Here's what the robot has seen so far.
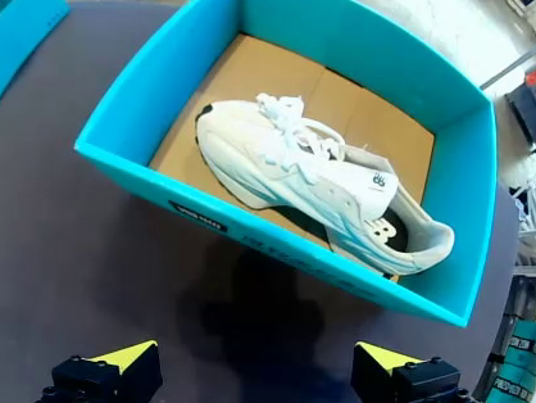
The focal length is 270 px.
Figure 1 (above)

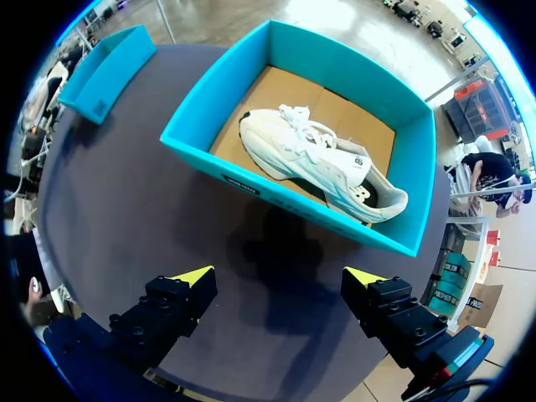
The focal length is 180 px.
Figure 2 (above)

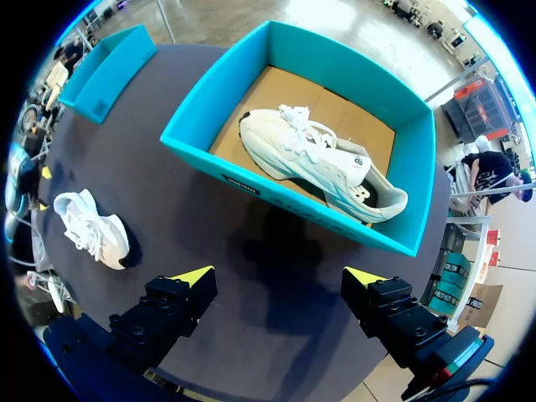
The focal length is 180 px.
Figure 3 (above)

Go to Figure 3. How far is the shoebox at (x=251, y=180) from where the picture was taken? The shoebox at (x=251, y=180) sits about 0.173 metres away.
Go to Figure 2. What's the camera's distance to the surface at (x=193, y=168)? Approximately 0.299 metres.
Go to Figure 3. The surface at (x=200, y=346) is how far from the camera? Estimated at 0.278 metres.
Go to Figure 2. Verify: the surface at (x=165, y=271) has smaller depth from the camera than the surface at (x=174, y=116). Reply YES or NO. NO
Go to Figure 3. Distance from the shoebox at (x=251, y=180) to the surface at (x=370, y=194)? Looks like 0.217 metres.
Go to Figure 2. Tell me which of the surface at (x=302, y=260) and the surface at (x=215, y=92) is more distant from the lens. The surface at (x=302, y=260) is further.
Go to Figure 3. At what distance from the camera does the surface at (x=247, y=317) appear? Depth: 0.296 metres.
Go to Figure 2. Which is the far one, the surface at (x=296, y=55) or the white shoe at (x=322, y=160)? The surface at (x=296, y=55) is deeper.
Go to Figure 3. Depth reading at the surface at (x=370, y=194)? Estimated at 0.282 metres.
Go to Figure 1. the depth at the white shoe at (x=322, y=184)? 0.222 metres.
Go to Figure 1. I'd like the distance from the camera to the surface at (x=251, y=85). Somewhere near 0.350 metres.
